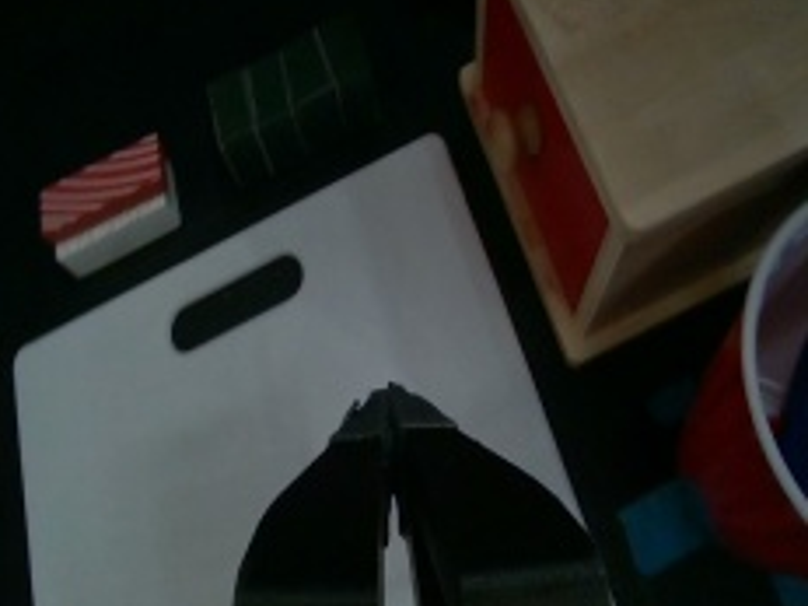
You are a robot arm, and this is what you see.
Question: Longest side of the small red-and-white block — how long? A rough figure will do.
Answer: 8 cm

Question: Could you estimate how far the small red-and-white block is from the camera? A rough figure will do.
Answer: 31 cm

